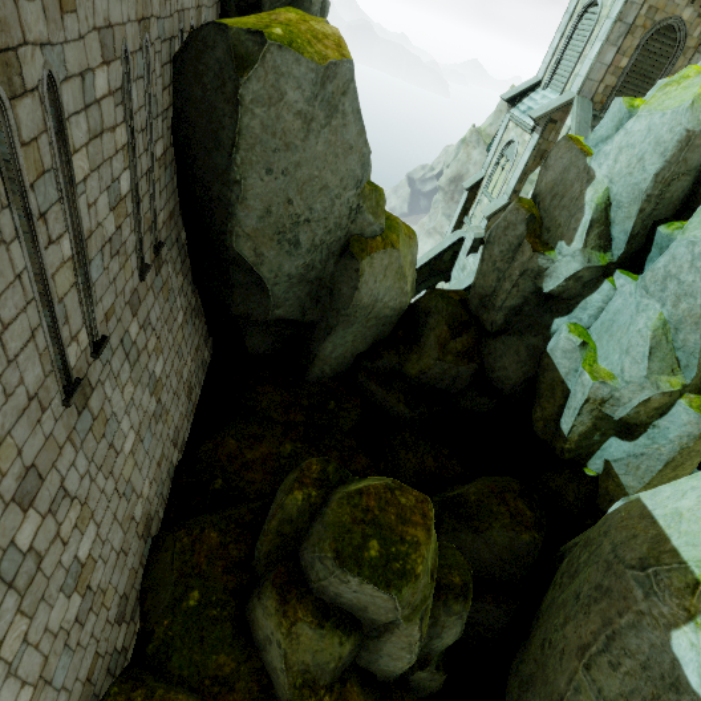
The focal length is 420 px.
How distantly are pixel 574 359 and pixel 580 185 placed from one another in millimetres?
4187

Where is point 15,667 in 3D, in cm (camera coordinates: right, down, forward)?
(-380, 360, 469)

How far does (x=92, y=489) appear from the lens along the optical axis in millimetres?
6396

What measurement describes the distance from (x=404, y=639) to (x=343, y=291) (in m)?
7.55

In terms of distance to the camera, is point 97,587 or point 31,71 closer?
point 31,71

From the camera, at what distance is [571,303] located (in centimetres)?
1103

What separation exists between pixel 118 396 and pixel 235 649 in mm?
4938

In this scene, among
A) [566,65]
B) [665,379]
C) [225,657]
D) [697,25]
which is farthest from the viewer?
[566,65]

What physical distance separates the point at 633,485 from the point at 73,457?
12.2 meters

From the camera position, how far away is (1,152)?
3972mm

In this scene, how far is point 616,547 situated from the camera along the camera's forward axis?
625 cm

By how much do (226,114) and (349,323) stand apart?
5.59m

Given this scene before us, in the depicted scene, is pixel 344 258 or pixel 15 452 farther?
pixel 344 258

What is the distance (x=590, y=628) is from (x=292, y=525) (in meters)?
5.11

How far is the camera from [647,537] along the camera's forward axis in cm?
594

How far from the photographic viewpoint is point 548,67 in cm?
2243

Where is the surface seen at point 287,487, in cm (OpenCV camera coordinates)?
(-125, 275, 834)

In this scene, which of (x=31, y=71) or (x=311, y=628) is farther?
(x=311, y=628)

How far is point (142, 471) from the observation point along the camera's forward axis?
832 cm

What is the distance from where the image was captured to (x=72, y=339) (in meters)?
5.72

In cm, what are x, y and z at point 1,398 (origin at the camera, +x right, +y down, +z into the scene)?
(-348, 49, 428)

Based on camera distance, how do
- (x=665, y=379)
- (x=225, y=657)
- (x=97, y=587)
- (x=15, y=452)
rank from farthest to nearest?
(x=665, y=379) → (x=225, y=657) → (x=97, y=587) → (x=15, y=452)

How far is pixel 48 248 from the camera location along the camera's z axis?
480 centimetres
